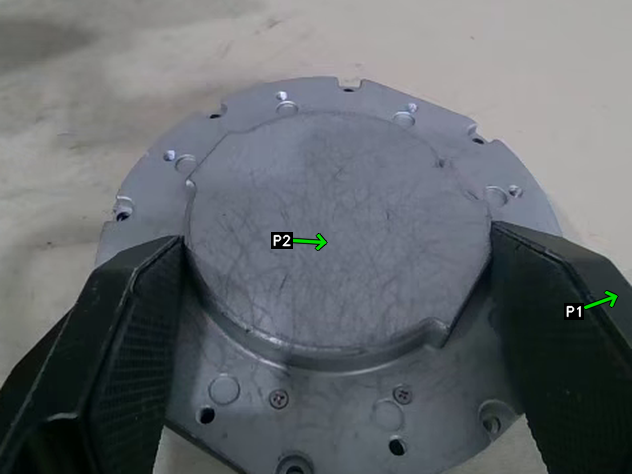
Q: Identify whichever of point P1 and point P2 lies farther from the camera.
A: Point P2.
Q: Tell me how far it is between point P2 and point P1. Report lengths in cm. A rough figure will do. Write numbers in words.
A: Five centimetres.
